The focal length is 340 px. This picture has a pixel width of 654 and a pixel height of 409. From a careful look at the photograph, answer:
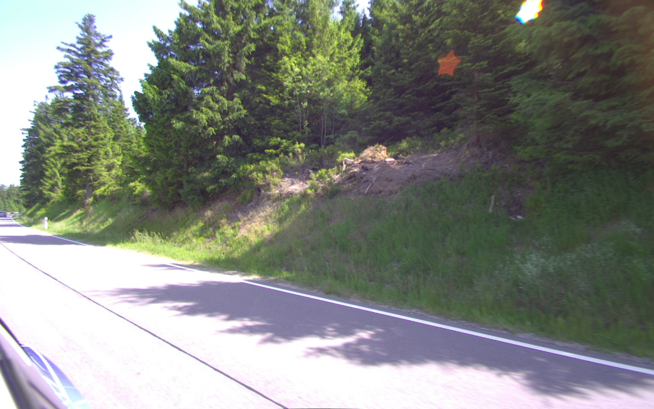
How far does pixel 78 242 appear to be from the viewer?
18269mm

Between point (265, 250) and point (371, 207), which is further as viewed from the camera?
point (265, 250)

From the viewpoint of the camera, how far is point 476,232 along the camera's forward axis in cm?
757

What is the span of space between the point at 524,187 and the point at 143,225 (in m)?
19.3

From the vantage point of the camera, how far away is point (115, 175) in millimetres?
42515

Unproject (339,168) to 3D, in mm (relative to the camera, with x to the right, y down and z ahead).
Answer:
(684, -1364, 13582)

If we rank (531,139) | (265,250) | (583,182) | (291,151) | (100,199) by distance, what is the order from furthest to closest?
1. (100,199)
2. (291,151)
3. (265,250)
4. (531,139)
5. (583,182)

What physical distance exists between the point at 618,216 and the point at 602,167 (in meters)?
1.20

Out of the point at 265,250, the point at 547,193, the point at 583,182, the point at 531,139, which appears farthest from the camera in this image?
the point at 265,250

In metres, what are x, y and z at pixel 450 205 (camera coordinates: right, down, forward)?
(3.25, 0.05, 8.58)

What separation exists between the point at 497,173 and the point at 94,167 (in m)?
40.6

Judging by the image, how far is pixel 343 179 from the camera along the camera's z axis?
11.5 meters

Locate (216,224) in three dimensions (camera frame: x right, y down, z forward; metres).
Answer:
(-4.62, 0.90, 14.83)

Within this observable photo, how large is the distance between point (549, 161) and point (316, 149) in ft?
35.5

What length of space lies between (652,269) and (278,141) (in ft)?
44.0

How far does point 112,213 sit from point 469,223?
86.1 ft

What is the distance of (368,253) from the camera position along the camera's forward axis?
28.4 feet

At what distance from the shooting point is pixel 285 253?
10476mm

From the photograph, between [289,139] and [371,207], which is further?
[289,139]

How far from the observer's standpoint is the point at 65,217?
125 ft

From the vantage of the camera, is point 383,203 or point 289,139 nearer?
point 383,203

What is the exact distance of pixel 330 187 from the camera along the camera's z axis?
37.1 ft

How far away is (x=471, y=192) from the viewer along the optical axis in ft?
27.8
